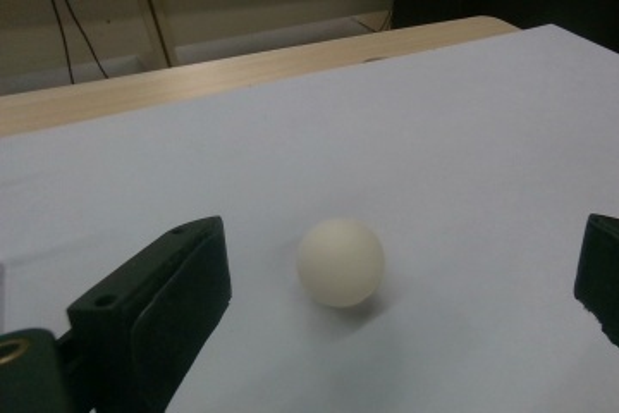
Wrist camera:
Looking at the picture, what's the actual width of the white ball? Approx. 0.037 m
